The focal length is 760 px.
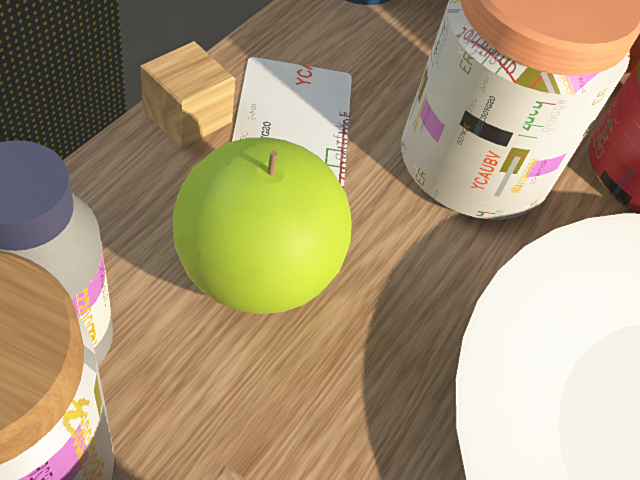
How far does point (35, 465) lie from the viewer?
18.3 centimetres

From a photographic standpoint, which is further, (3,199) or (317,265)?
(317,265)

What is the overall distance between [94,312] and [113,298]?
4.5 centimetres

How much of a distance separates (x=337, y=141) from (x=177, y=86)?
81mm

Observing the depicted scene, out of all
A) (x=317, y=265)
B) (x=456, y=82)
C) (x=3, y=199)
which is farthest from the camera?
(x=456, y=82)

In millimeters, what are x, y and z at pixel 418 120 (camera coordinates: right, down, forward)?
(43, -53, 334)

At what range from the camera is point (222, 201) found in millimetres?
260

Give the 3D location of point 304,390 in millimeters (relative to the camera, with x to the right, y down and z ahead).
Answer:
(-6, 57, 287)

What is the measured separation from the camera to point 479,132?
0.305m

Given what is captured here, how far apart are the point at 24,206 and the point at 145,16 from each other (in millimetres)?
1488

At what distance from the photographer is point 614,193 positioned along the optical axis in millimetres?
365

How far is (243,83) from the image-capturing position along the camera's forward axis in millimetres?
377

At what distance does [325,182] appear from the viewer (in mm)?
273

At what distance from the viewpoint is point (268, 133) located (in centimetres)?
36.0

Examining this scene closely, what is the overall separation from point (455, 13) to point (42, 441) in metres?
0.215

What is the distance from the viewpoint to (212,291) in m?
0.273

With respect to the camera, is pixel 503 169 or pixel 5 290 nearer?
pixel 5 290
